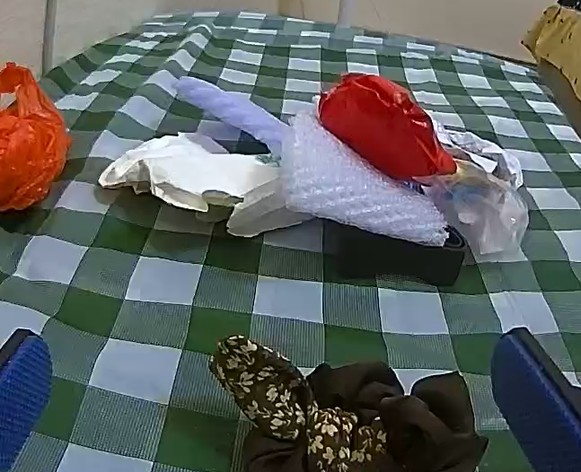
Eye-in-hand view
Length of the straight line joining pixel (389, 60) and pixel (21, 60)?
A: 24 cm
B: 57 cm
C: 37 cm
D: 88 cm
C
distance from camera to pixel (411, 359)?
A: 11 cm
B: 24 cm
B
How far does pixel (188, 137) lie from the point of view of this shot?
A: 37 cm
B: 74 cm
A
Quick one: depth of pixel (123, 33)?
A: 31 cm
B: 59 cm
B
